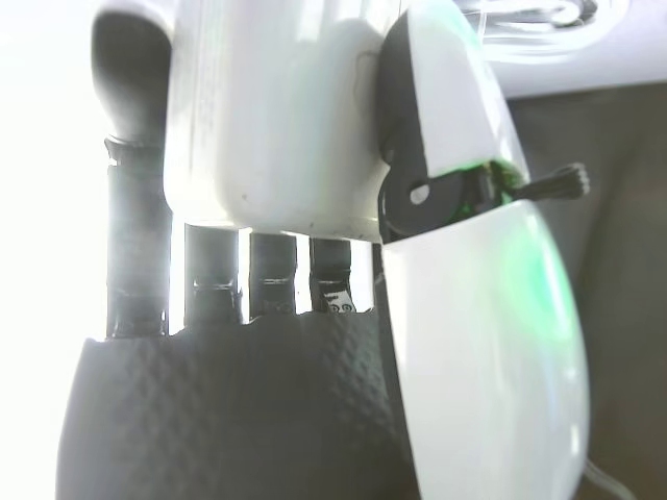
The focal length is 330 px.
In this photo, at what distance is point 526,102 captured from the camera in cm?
65.0

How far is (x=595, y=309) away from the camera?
64.1cm

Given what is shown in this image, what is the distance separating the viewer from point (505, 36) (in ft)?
0.83

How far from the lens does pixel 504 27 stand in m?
0.25

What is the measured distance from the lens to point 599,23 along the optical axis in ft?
0.80

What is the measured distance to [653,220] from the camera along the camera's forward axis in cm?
55.6

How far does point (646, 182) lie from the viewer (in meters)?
0.55
